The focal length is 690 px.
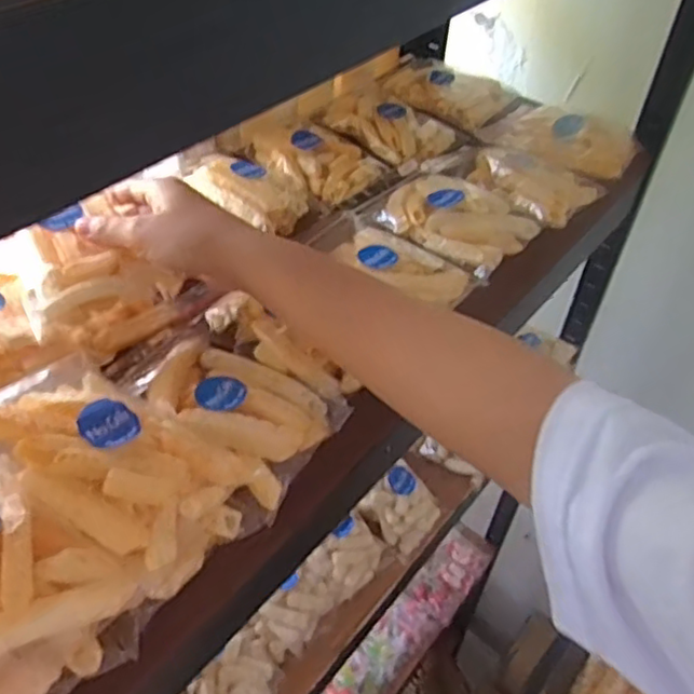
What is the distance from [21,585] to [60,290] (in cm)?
17.4

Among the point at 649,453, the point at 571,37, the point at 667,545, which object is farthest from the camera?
the point at 571,37

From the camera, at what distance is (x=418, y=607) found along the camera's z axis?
1.270 m

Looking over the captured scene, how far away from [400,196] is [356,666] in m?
0.882

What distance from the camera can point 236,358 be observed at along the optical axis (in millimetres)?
448

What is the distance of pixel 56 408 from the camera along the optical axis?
1.138 feet

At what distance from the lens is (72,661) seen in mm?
322

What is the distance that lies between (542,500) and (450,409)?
0.059m

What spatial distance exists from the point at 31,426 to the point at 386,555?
458 millimetres

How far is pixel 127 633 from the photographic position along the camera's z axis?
1.086 ft

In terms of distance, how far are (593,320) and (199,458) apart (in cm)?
68.4

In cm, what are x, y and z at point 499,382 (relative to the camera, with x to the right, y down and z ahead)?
(7.1, 1.6, 32.6)

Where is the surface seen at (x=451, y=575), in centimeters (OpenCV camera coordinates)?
(19.6, 42.4, 131.9)

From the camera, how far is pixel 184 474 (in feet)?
1.140

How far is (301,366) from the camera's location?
442 mm

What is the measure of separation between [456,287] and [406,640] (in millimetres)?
916

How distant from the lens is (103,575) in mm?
310

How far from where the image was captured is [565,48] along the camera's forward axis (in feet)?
2.797

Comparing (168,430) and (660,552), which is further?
(168,430)

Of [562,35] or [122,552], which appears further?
[562,35]

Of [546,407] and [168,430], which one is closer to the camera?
[546,407]

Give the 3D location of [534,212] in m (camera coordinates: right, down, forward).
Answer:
(0.157, -0.114, 0.574)

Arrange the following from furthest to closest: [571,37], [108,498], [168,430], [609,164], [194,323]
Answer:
[571,37] > [609,164] > [194,323] > [168,430] > [108,498]
